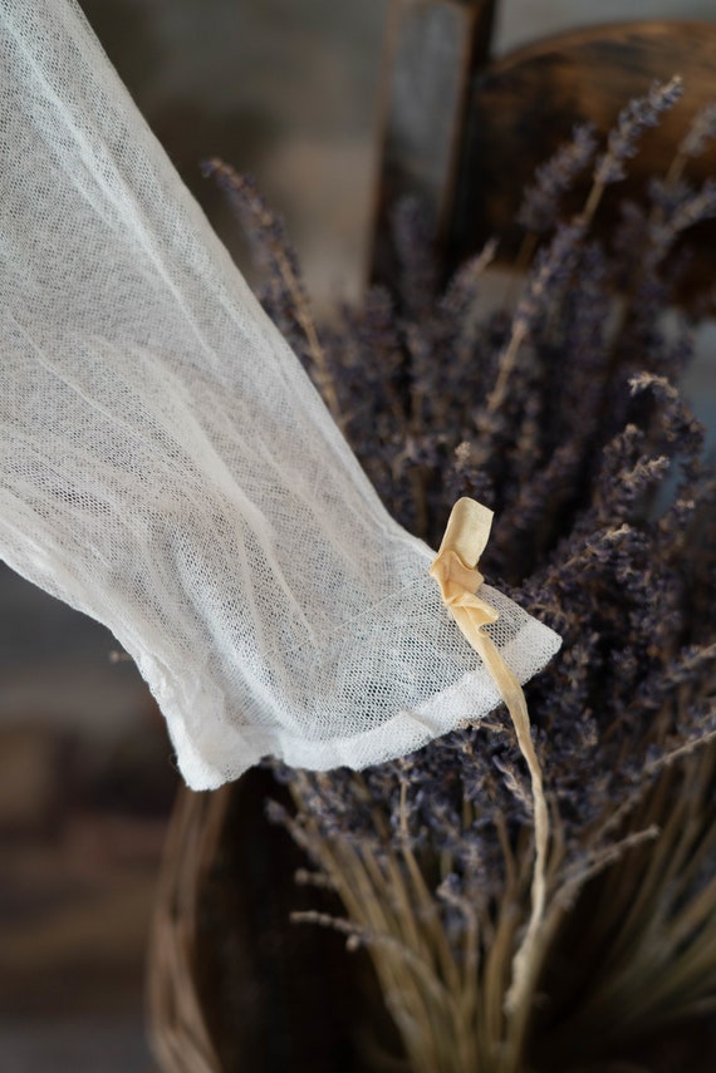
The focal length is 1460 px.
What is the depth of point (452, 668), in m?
0.442
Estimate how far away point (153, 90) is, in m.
0.683
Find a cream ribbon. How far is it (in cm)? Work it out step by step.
Location: (509, 689)
Edges: (460, 501), (520, 1002)
Apparent span = √((520 - 460)² + (1002 - 501)²) = 505 px
True span ≈ 15.1 cm
Distance = focal length × true span / apparent span = 1460 × 15.1 / 505 = 43.7 cm
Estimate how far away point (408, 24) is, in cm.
60.9
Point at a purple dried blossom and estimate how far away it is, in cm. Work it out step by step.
Location: (634, 129)
Edges: (596, 183), (675, 77)
Apparent span = √((675 - 596)² + (183 - 77)²) = 132 px
True span ≈ 4.8 cm
Distance = focal length × true span / apparent span = 1460 × 4.8 / 132 = 53.1 cm
